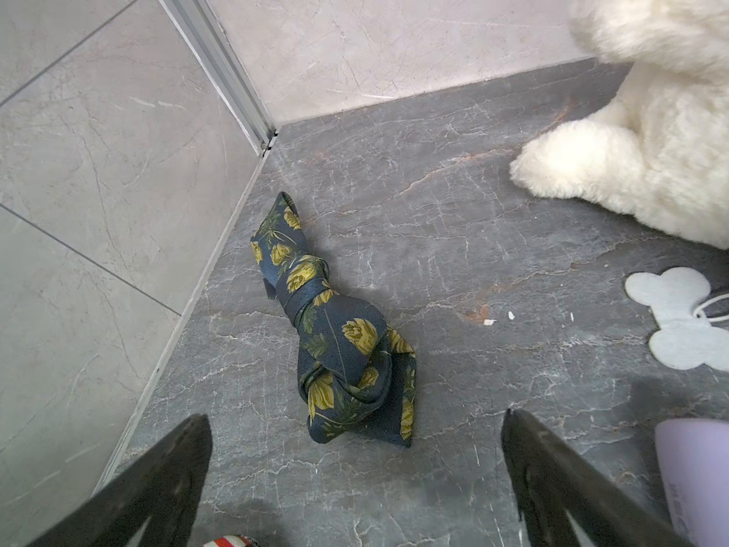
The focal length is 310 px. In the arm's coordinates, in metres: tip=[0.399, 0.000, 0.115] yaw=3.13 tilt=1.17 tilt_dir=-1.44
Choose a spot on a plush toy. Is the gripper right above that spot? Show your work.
Plush toy: pixel (681, 156)
Going straight down, the gripper lands at: (414, 473)
Gap right in the picture ≈ 0.157 m
Gap up in the picture ≈ 0.110 m
Picture right, in the arm's axes = (cos(yaw), sin(yaw)) = (cos(3.13), sin(3.13)) = (-1.000, 0.012)
Picture up, in the arm's axes = (-sin(yaw), cos(yaw)) = (-0.012, -1.000)
Move = gap right · picture right + gap up · picture up = 0.157 · (-1.000, 0.012) + 0.110 · (-0.012, -1.000) = (-0.158, -0.108) m
Target = tip + move = (0.399, 0.000) + (-0.158, -0.108) = (0.241, -0.108) m
Distance to move = √((-0.158)² + (-0.108)²) = 0.191 m
Lined up (within 0.02 m)? 0.191 ≥ 0.02, so no
